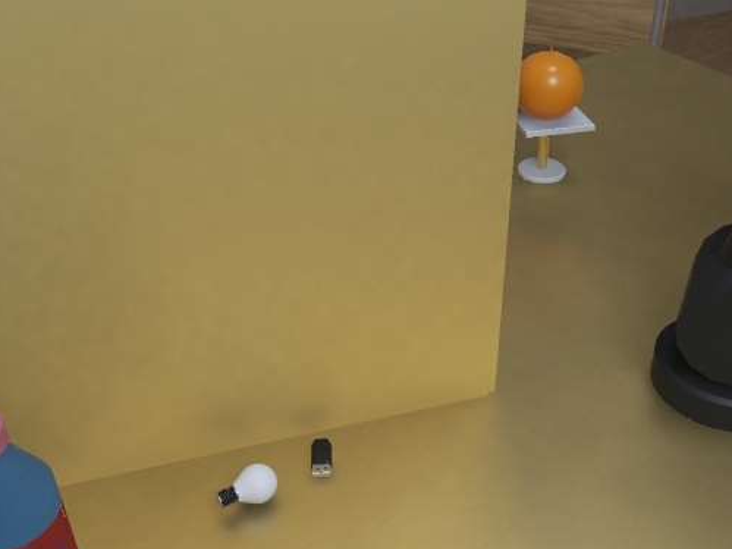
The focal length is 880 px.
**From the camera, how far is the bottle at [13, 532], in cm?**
52.2 centimeters

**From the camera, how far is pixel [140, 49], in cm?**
53.5 centimeters

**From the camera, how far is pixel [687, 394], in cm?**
72.8 centimeters

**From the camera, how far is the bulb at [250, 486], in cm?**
66.5 centimeters

